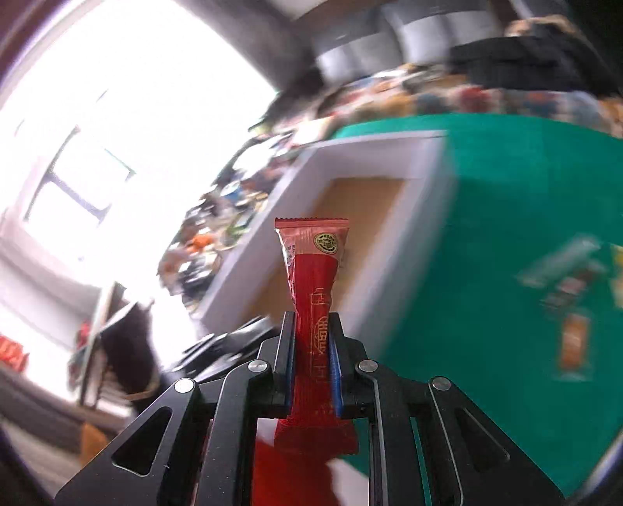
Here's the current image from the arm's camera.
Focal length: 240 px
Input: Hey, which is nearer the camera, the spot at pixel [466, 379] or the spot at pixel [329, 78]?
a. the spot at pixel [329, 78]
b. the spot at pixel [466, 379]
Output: b
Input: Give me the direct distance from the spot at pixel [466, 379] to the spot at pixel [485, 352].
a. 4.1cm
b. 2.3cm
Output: a
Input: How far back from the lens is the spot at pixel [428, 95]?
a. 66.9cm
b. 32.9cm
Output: a
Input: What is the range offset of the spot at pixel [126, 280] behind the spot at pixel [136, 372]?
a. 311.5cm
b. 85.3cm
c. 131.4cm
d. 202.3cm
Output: d
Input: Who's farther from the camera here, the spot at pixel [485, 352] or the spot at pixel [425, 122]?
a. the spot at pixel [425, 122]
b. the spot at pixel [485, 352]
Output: a
